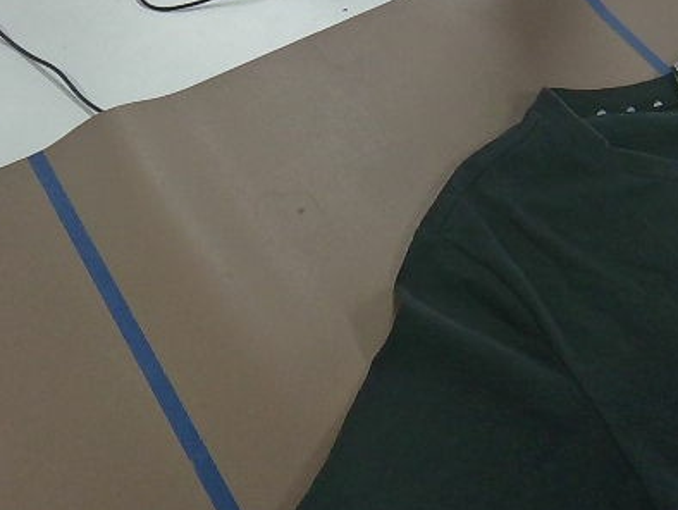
Operator: In this photo, does pixel (x=560, y=64) lie less than 70cm from the point the shot was taken from? Answer in JSON.
Robot: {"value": true}
Operator: Camera-to-pixel (x=50, y=310) range (cm)? Answer in JSON.
Robot: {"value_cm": 42.8}
Operator: Need to know the nearer one: pixel (x=439, y=223) or pixel (x=513, y=490). Answer in JSON.
Robot: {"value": "pixel (x=513, y=490)"}
Operator: How much distance separates the camera from pixel (x=181, y=467) (cm)? Answer in JSON.
Robot: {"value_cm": 39.8}
Operator: How far is pixel (x=179, y=154) from where the picture was taken (cm)? Answer in JSON.
Robot: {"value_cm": 48.3}
Operator: If I drew a straight line from pixel (x=560, y=64) to pixel (x=181, y=467), how long would it be (cm)? Answer in JSON.
Robot: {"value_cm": 36.3}
